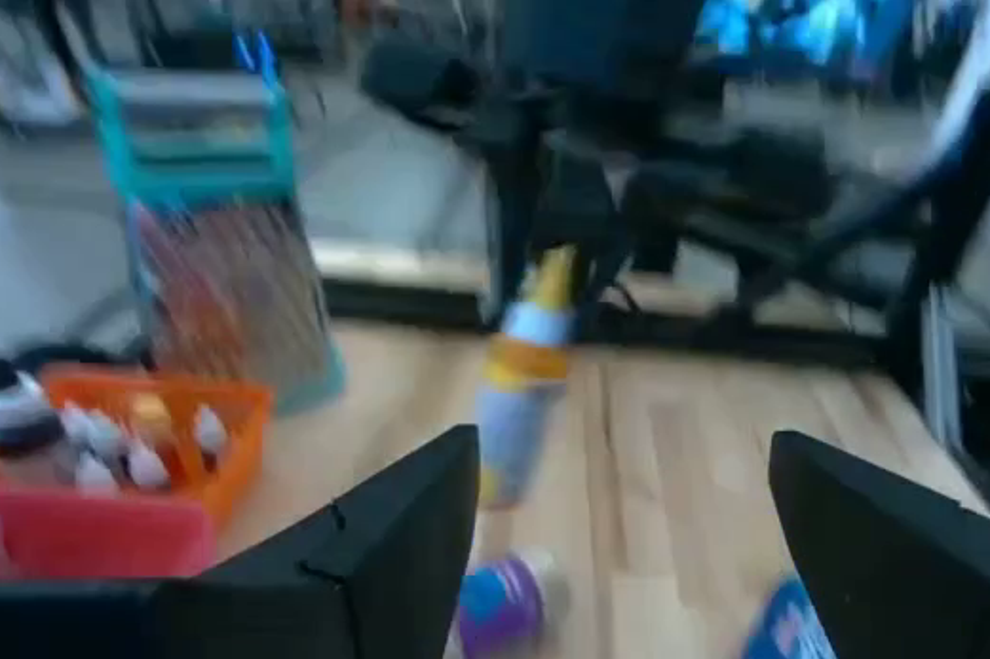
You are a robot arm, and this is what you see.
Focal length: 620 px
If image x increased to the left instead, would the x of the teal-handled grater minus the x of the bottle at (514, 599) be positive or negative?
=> positive
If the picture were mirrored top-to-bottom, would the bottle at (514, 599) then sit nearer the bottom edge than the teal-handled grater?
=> no
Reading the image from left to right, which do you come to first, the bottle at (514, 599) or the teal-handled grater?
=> the teal-handled grater
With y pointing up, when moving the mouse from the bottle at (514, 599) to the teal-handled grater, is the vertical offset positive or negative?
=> positive
